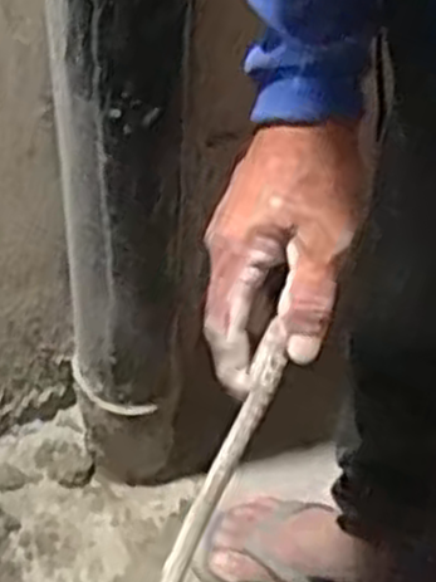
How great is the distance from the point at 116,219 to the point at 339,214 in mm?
401

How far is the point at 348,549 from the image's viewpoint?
44.69 inches

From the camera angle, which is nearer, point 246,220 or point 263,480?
point 246,220

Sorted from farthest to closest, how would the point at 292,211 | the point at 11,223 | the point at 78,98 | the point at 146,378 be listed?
the point at 146,378
the point at 11,223
the point at 78,98
the point at 292,211

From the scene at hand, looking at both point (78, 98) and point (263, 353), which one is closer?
point (263, 353)

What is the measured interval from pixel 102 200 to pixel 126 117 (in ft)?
0.314

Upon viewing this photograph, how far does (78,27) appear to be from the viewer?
686 mm

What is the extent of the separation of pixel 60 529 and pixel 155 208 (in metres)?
0.520

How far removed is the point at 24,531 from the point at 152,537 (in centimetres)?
15.2

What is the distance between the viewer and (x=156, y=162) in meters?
0.792

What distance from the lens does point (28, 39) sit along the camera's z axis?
31.48 inches

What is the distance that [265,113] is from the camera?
19.32 inches

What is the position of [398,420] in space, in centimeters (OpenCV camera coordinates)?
(16.8, 11.9, 96.7)

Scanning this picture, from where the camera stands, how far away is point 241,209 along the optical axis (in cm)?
47.7

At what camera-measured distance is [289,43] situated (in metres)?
0.468

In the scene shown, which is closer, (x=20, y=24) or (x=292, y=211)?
(x=292, y=211)

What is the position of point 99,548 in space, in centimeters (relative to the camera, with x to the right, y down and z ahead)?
(-14.0, 30.0, 118.7)

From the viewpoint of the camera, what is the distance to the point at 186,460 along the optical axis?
1.215 metres

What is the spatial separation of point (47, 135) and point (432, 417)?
43.4 cm

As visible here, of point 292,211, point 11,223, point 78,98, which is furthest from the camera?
point 11,223

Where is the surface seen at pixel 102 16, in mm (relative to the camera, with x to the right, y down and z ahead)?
(-80, -191, 674)

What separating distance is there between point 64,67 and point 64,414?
62.3 centimetres

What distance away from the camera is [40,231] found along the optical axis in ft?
3.225
